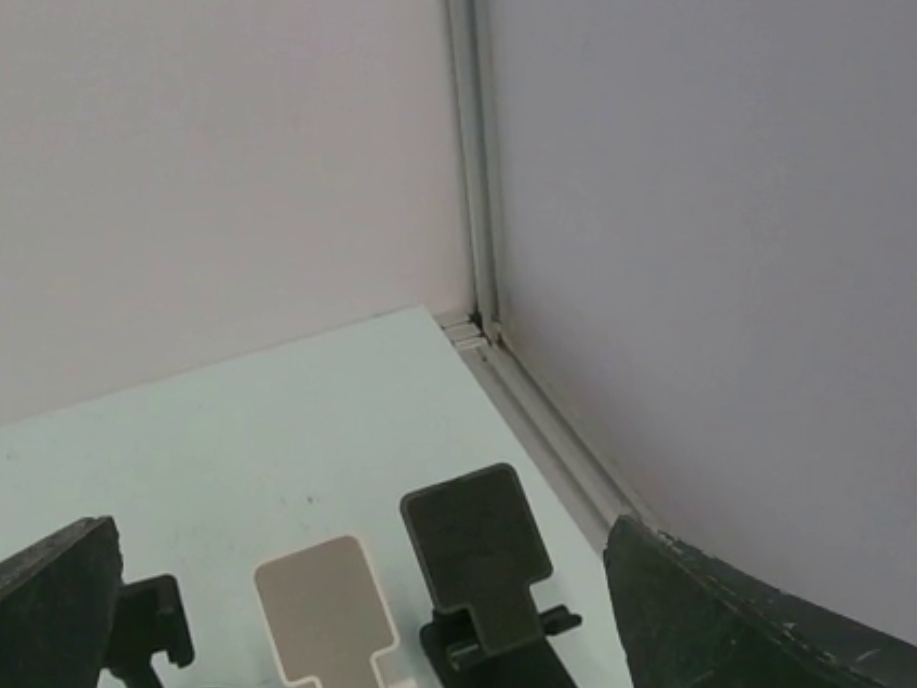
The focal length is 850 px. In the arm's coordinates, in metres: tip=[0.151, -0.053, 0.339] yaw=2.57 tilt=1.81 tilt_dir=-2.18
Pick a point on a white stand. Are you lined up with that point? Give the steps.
White stand: at (329, 626)
Where the gripper would land if lowered straight down: below the picture
Gap right in the picture ~ -0.061 m
Gap up in the picture ~ 0.184 m
Picture right, in the arm's axes = (cos(yaw), sin(yaw)) = (cos(2.57), sin(2.57)) = (-0.841, 0.541)
Picture up, in the arm's axes = (-sin(yaw), cos(yaw)) = (-0.541, -0.841)
Move = gap right * picture right + gap up * picture up = -0.061 * (-0.841, 0.541) + 0.184 * (-0.541, -0.841) = (-0.048, -0.188) m
Target = tip + move = (0.151, -0.053) + (-0.048, -0.188) = (0.103, -0.241) m
Length of the move = sqrt((-0.048)**2 + (-0.188)**2) = 0.194 m
Lined up (within 0.02 m)? 0.194 >= 0.02, so no
